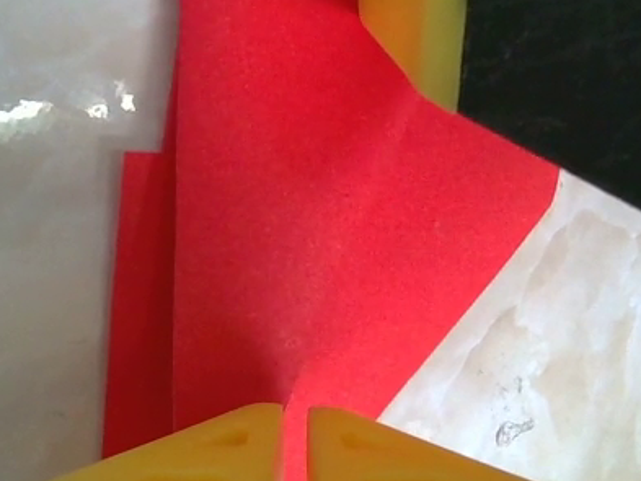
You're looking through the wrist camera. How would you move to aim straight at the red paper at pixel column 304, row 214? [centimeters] right by 0.1, up by 2.3
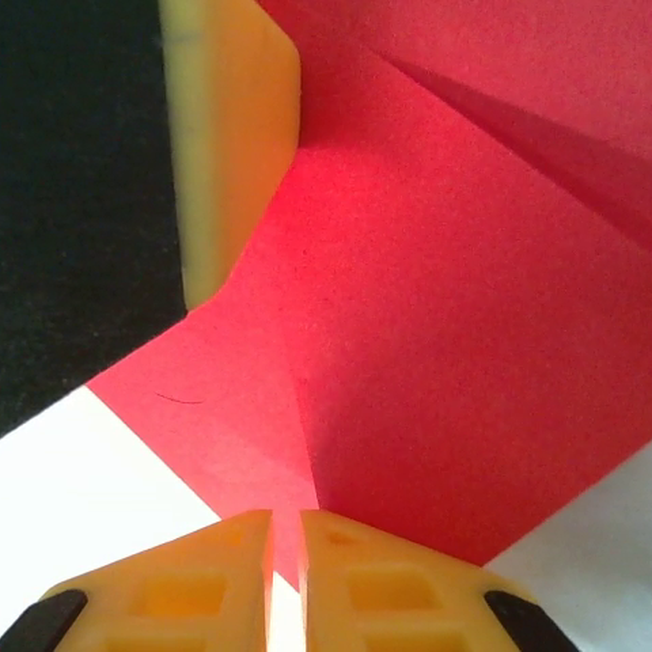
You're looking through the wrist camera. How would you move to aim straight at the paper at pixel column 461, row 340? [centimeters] right by 2.5, up by 3.8
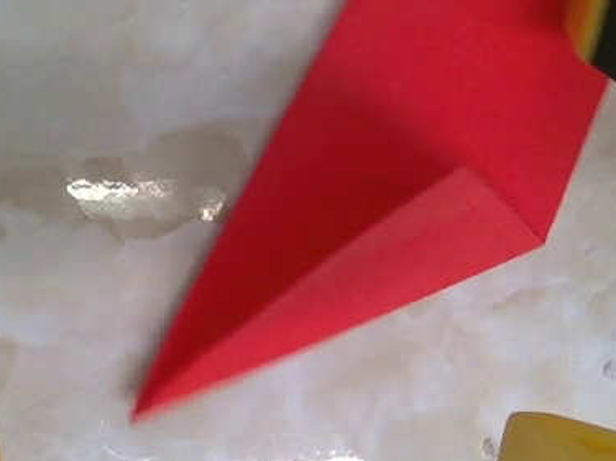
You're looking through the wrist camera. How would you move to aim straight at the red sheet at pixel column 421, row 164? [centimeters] right by 4.8, up by 0.1
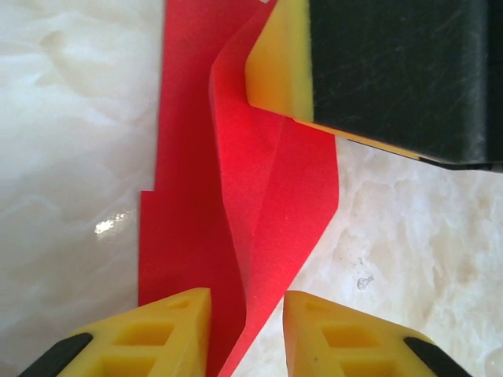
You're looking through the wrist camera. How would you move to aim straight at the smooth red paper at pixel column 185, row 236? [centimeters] left by 2.3, up by 0.8
